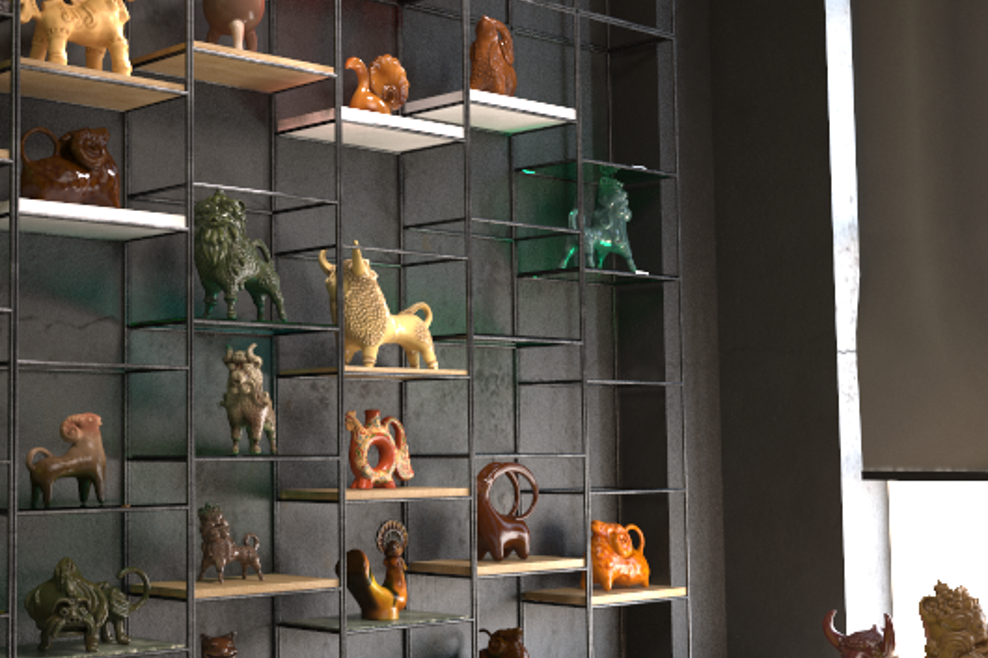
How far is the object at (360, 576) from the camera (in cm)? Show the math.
Edges: (386, 519), (387, 620)
Actual size ~ 27.6 cm
Apparent size = sqrt((387 - 386)**2 + (620 - 519)**2) = 101 px
Focal length ~ 1650 px
Depth = focal length * actual size / apparent size = 1650 * 27.6 / 101 = 450.9 cm
